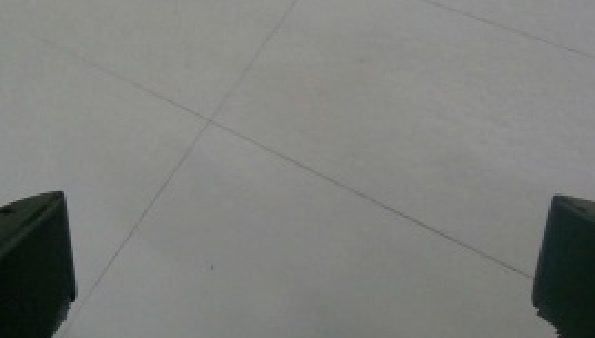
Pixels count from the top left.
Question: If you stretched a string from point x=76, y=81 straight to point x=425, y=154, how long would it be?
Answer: As the crow flies, point x=76, y=81 to point x=425, y=154 is 152 mm.

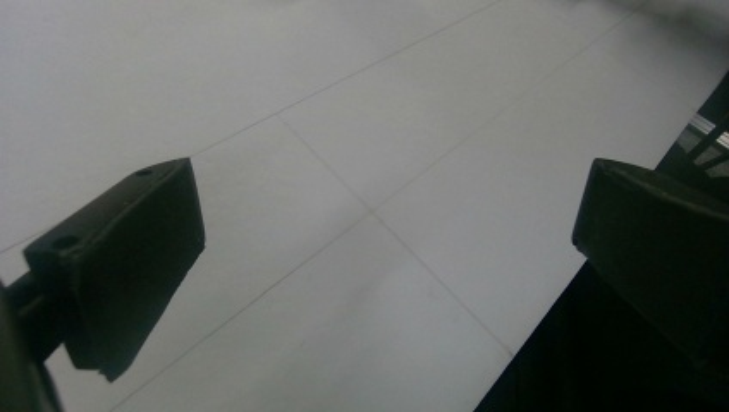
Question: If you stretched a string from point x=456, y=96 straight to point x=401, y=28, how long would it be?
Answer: As the crow flies, point x=456, y=96 to point x=401, y=28 is 83 mm.

